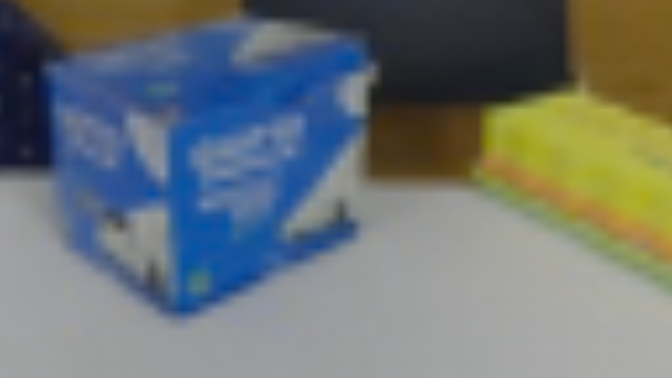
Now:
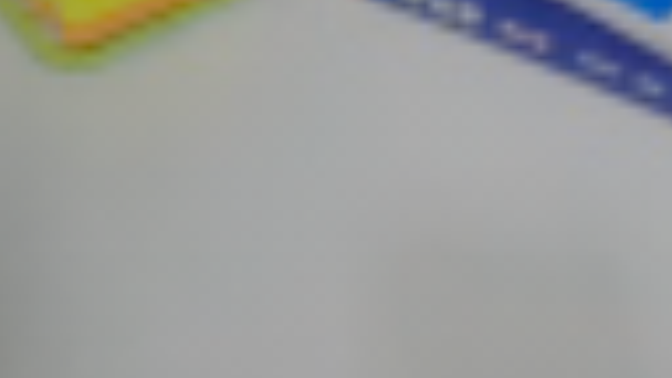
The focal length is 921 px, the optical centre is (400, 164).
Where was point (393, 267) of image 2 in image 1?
out of view
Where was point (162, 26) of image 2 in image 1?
out of view
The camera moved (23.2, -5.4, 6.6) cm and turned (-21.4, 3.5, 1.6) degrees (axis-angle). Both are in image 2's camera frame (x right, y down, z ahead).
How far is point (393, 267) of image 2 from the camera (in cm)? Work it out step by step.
Same point in image 1: out of view, so can't triangulate
Depth by eye ≈ 26.4 cm
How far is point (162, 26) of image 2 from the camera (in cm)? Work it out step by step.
Same point in image 1: out of view, so can't triangulate
Depth by eye ≈ 33.8 cm
